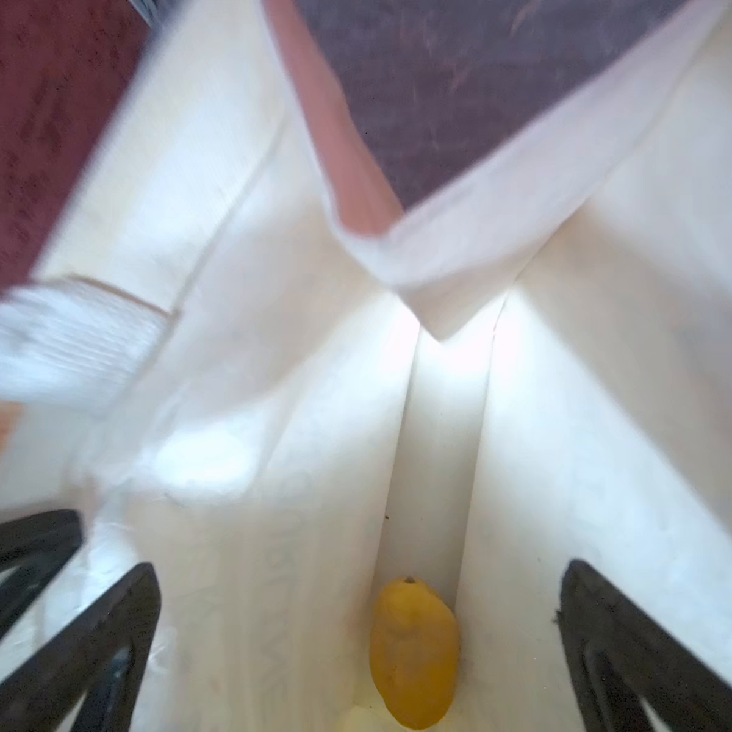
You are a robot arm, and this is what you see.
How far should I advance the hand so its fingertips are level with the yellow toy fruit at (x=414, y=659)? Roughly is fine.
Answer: It's 88mm.
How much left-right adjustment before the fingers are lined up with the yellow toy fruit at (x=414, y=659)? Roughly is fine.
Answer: Close to 40mm to the right.
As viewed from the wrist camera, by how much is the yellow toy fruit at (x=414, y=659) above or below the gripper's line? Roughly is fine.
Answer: 189mm down in the tool frame.
